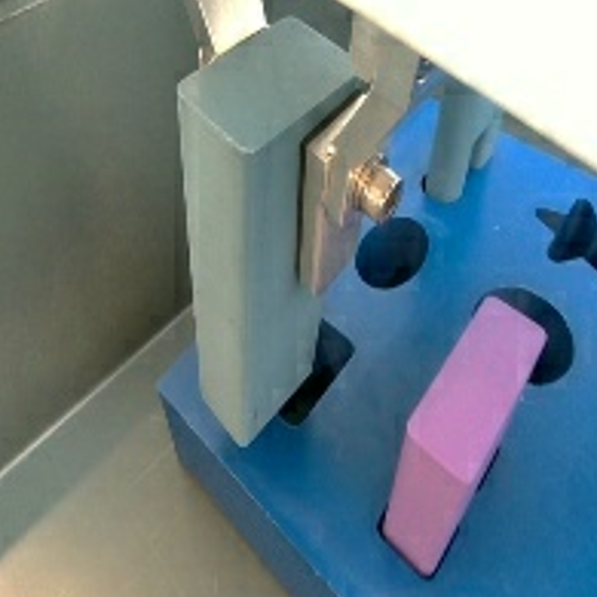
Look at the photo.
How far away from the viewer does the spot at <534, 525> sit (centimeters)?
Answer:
17.5 centimetres
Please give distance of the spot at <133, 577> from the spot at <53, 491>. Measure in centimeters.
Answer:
5.7 centimetres
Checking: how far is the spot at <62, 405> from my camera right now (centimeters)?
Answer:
25.1 centimetres
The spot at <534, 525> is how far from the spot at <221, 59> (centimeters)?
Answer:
15.8 centimetres
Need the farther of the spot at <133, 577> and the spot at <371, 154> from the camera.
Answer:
The spot at <133, 577>
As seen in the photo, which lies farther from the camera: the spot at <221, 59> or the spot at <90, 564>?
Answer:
The spot at <90, 564>
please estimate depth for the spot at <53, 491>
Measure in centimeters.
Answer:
23.1 centimetres
